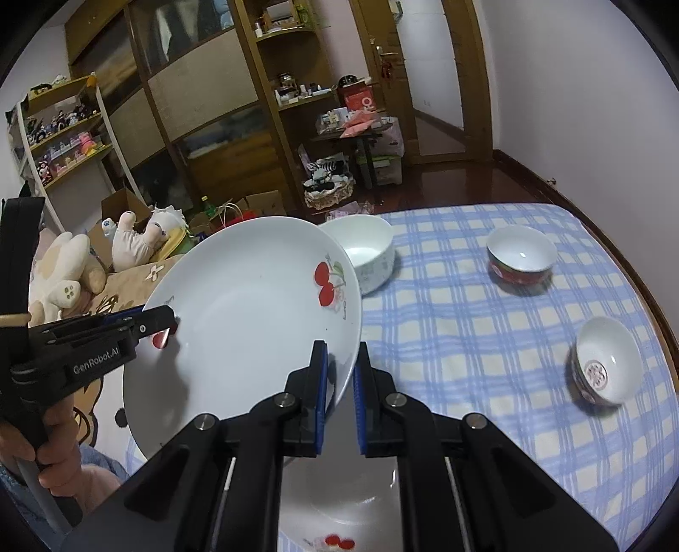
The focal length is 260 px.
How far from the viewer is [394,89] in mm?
1487

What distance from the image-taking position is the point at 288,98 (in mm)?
1132

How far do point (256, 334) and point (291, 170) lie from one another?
139.1 cm

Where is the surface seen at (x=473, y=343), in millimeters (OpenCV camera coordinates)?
(162, 75, 281)

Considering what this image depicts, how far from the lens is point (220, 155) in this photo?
4.525 feet

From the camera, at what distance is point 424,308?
0.337 m

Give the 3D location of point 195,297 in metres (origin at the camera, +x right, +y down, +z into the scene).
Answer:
(-0.119, 0.013, 0.194)

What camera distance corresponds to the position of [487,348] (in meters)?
0.270

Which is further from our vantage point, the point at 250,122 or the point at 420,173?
the point at 420,173

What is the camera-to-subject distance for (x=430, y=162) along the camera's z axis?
1886 mm

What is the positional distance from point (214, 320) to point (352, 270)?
121 mm

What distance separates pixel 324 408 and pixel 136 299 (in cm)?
76.6

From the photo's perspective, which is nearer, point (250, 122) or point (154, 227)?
point (154, 227)

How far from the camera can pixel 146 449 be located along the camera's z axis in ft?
0.362

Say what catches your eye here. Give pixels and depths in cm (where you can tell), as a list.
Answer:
- small bowl (605,361)
- checked cloth (488,340): 27.8 cm
- white bowl (369,250)
- red bowl (521,254): 33.7 cm

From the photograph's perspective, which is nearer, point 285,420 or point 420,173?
point 285,420

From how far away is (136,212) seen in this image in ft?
3.581

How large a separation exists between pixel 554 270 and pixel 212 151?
1736mm
